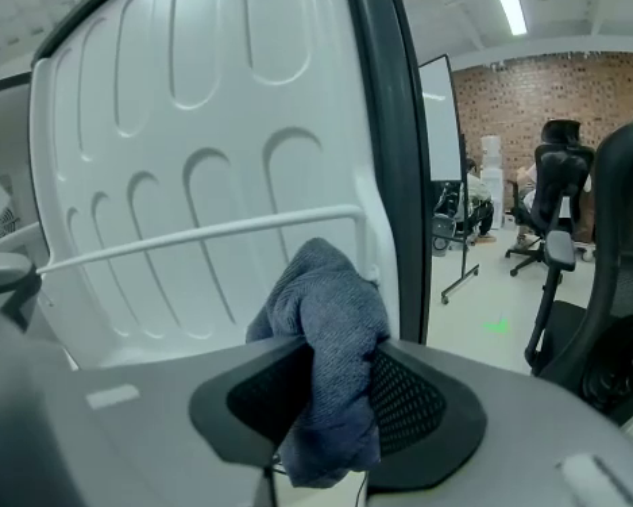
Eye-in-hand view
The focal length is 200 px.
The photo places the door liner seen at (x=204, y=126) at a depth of 11 centimeters.
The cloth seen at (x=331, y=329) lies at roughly 9 centimeters from the camera.
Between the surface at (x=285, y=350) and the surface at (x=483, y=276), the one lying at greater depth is the surface at (x=483, y=276).
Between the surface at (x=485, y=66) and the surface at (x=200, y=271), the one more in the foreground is the surface at (x=200, y=271).
